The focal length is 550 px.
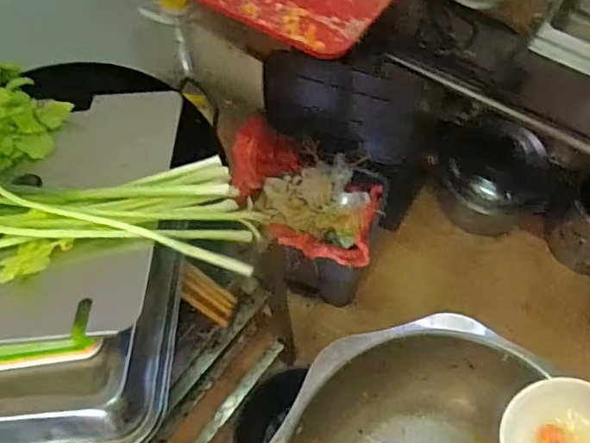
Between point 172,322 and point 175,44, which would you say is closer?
point 172,322

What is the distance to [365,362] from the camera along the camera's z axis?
25.84 inches

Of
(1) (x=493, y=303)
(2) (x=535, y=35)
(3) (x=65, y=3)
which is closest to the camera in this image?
(2) (x=535, y=35)

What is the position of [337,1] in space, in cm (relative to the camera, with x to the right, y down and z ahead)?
(6.1, -31.3, 75.5)

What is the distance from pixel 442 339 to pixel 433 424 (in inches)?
3.88

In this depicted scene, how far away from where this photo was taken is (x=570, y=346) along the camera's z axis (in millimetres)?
1353

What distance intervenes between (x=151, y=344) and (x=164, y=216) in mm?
140

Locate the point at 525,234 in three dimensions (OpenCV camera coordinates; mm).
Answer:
(637, 37, 1456)

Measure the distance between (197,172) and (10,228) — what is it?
0.580 ft

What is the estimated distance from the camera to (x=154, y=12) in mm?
1288

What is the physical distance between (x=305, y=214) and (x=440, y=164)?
0.609 m

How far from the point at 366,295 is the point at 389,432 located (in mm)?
851

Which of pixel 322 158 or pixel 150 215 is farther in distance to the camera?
pixel 322 158

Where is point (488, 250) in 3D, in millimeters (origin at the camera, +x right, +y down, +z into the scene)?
(543, 81, 1493)

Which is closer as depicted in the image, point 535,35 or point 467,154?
point 535,35

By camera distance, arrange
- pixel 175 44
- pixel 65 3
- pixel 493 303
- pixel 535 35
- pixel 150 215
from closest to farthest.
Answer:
pixel 150 215, pixel 535 35, pixel 65 3, pixel 175 44, pixel 493 303

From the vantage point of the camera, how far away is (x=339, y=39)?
719 mm

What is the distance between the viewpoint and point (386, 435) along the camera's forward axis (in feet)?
2.129

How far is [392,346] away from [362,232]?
466mm

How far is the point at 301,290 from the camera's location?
49.14 inches

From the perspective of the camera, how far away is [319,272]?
1.229 m

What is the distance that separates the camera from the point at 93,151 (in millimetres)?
674

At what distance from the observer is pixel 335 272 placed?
1.242 metres
